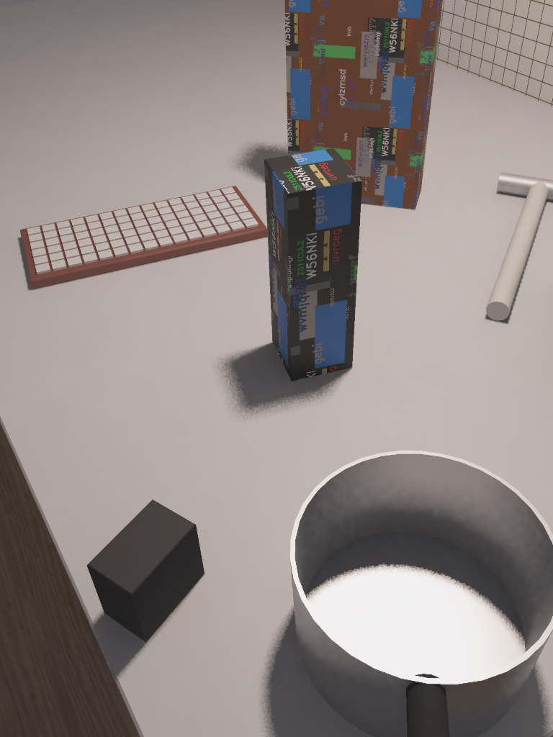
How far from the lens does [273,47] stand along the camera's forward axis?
59.07 inches

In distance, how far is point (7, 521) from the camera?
5.694 feet

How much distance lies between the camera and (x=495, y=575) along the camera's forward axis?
1.752ft

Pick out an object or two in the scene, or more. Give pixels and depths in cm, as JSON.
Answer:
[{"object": "hammer", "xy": [518, 239], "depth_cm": 85.0}, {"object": "pot", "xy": [420, 594], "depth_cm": 52.5}]

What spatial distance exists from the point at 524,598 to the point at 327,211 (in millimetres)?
337

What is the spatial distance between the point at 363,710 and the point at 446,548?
15.8 cm

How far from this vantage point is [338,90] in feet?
2.909

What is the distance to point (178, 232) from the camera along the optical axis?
90.5 cm

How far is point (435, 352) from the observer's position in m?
0.738

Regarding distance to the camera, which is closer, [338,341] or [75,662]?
[338,341]

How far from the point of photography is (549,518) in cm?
57.7

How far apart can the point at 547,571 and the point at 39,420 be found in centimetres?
46.8

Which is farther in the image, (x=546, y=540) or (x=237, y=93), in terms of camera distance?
(x=237, y=93)

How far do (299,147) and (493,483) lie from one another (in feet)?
1.992

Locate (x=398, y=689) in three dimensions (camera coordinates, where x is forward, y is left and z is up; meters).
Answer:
(0.397, -0.069, -0.181)

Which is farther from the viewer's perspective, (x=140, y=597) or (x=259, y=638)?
(x=259, y=638)

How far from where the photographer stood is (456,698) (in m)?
0.398

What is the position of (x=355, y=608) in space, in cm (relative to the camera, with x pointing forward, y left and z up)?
(51.8, -5.8, -17.6)
